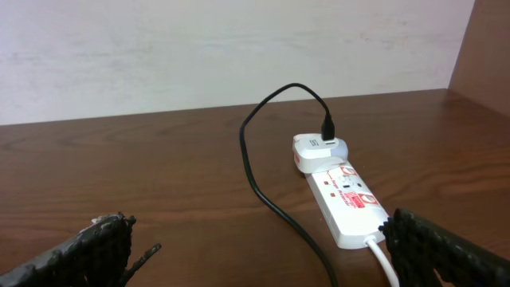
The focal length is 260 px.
In the unaltered camera image, is the adapter at column 319, row 150 to the right or left of the gripper? Return JSON.

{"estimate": "right"}

Which way should the camera turn, right or left, for the socket at column 347, row 198 to still be visible after whatever is at the centre of the current view has left the frame? Return JSON.

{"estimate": "right"}

